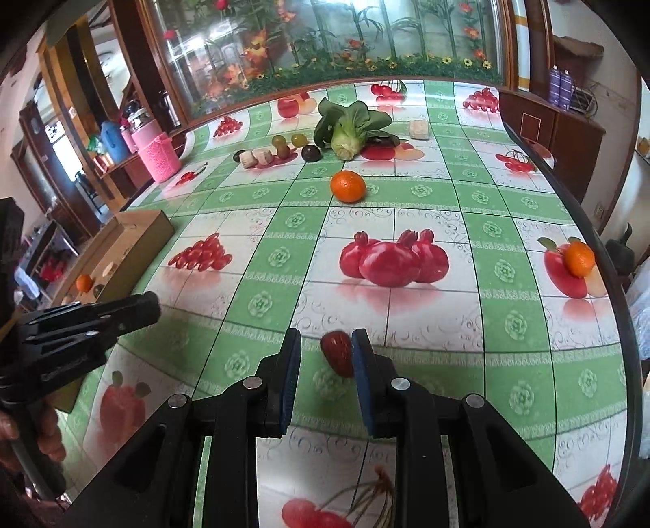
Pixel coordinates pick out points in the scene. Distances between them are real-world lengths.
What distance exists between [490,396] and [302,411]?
11.5 centimetres

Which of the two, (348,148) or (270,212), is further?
(348,148)

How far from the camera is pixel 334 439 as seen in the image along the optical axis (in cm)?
11.9

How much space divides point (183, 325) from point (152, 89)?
5.637 ft

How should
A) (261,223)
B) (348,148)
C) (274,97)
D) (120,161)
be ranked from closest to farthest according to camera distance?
(261,223) < (348,148) < (274,97) < (120,161)

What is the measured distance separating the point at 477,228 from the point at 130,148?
1.93 meters

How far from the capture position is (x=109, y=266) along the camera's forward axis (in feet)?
0.84

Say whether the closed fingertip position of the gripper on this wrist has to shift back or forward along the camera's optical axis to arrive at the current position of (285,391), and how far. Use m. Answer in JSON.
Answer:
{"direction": "back", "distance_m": 0.056}

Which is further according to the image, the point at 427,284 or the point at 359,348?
the point at 427,284

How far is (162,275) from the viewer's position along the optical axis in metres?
0.24

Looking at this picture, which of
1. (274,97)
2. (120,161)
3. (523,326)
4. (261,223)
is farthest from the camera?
(120,161)

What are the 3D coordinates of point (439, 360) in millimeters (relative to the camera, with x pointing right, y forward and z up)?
(72, 136, -55)

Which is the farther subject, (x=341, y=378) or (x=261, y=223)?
(x=261, y=223)

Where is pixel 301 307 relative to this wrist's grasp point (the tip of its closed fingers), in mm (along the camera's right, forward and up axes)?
(-17, 53, 10)

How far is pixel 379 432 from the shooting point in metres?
0.06

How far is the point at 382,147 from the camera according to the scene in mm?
322

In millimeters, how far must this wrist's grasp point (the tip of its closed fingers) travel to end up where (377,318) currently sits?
50

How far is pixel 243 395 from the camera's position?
2.65 inches

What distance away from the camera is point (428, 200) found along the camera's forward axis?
0.23 meters

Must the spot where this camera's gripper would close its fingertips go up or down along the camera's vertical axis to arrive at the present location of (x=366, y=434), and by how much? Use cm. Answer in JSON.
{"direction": "down", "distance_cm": 5.5}

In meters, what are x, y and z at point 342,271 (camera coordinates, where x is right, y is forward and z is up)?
(0.015, 0.196, 0.000)

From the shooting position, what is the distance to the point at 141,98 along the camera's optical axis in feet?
3.18

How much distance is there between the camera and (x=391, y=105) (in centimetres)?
39.0

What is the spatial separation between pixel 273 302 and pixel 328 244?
0.228ft

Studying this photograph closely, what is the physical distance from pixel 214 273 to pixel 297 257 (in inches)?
3.30

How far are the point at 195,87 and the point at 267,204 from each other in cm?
141.1

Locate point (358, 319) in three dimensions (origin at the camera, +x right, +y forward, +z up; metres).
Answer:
(0.024, 0.167, -0.033)
